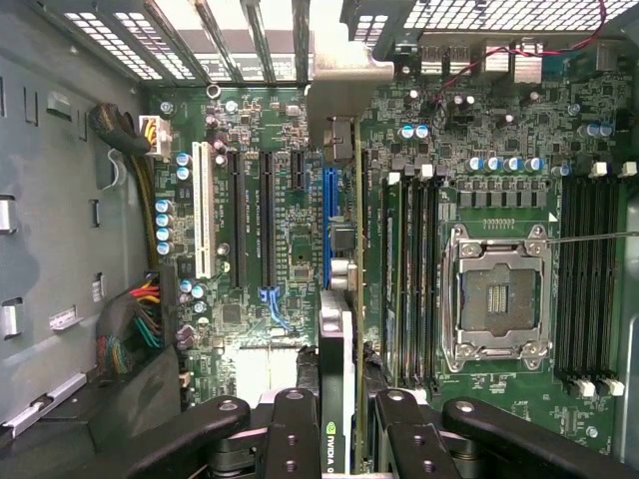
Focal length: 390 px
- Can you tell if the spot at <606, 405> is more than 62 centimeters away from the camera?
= No.
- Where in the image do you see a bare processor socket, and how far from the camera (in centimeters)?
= <495, 299>, 27 centimeters
